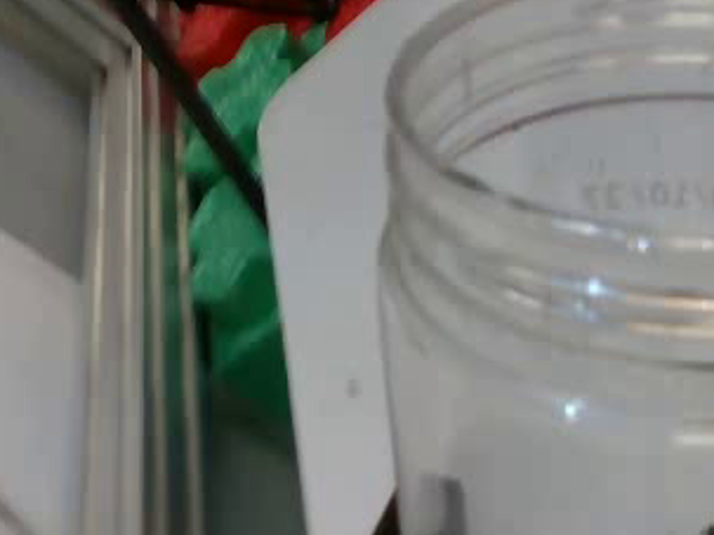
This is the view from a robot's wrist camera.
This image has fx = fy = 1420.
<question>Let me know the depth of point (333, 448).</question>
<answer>684mm</answer>
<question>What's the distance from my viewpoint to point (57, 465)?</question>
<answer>880mm</answer>
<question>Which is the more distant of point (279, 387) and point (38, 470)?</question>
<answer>point (279, 387)</answer>
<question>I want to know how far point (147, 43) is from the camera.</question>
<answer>898mm</answer>
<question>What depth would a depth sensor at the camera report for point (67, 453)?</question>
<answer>889mm</answer>
